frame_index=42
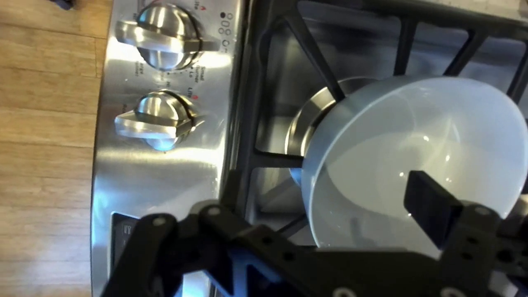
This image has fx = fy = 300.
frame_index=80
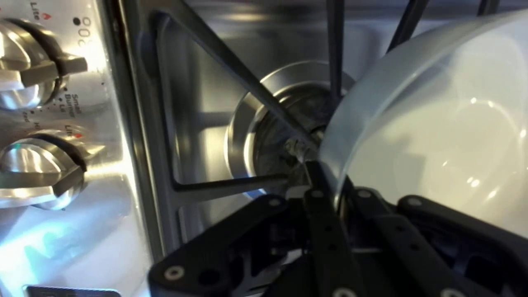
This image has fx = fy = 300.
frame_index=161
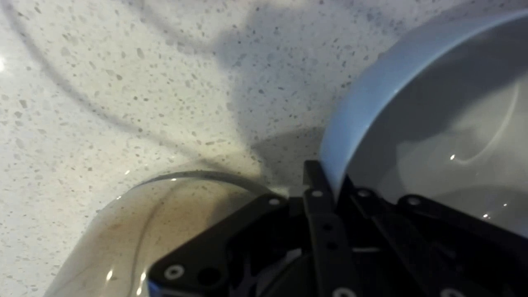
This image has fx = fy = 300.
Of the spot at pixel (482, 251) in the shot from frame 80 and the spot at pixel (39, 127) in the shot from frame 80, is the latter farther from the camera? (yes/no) yes
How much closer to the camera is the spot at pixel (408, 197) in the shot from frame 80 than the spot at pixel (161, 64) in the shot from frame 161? 5 centimeters
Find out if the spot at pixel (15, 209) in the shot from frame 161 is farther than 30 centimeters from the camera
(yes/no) no
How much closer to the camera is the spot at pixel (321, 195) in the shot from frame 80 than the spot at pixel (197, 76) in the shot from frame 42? 13 centimeters
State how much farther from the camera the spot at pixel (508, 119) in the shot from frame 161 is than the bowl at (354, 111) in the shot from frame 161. approx. 5 centimeters
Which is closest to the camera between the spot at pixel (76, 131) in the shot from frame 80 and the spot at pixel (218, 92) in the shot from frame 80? the spot at pixel (76, 131) in the shot from frame 80
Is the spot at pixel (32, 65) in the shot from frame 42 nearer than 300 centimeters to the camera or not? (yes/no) yes
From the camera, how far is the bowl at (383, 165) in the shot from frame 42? approx. 29 centimeters
